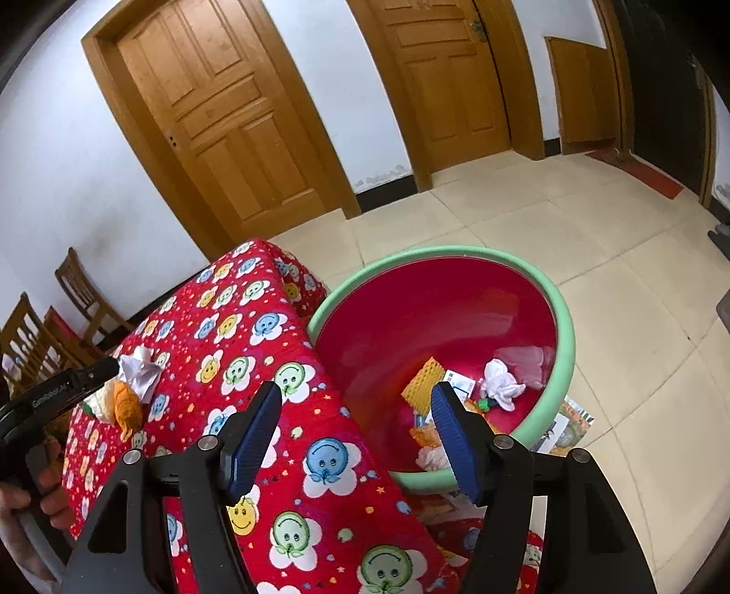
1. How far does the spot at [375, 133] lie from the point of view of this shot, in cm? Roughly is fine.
124 cm
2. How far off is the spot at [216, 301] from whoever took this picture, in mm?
332 mm
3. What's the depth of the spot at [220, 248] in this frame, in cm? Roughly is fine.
162 cm
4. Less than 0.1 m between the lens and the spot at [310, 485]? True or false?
false
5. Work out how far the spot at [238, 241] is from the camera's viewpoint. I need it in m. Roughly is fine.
1.74 m
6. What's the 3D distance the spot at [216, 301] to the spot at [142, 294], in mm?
1909 mm
